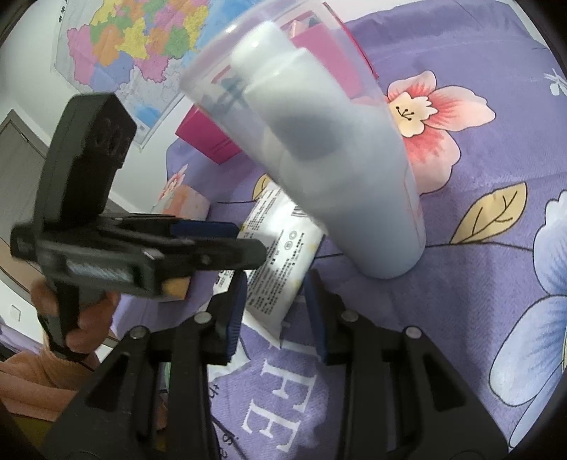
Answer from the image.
whether the point at (319, 311) is farther from the viewer than the point at (223, 275)
Answer yes or no.
no
What's the camera's distance to the point at (278, 207) in mm?
163
At what distance from the camera does the point at (310, 368) appear in mm?
93
distance the point at (171, 163) and the point at (223, 275)
I need it in mm.
596
Need the closer of the point at (165, 155) and the point at (422, 96) to the camera.
point at (422, 96)
